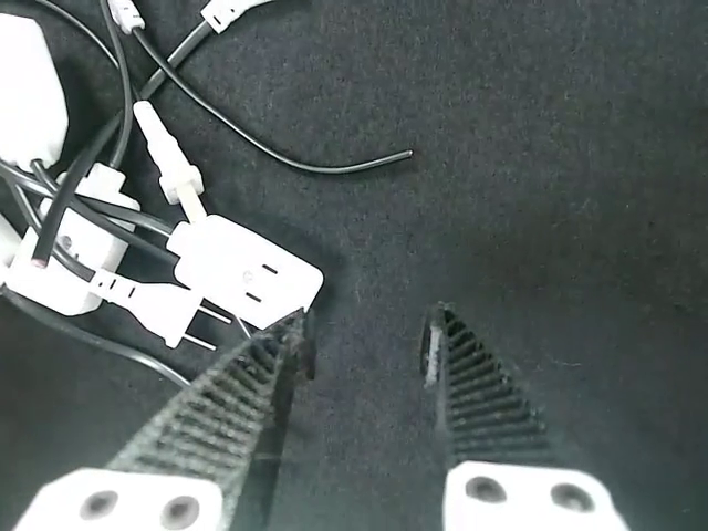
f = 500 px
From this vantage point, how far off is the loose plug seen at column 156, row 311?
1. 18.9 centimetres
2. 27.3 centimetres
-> 1
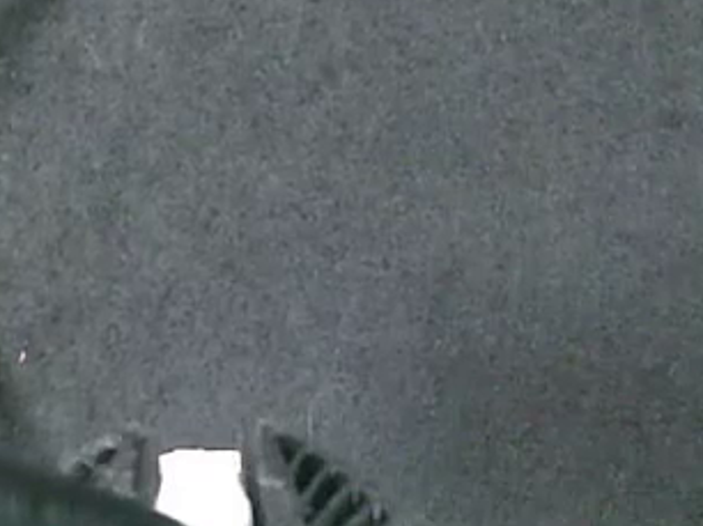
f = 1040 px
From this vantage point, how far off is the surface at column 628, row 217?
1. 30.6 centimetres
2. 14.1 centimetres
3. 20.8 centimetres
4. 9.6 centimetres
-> 3
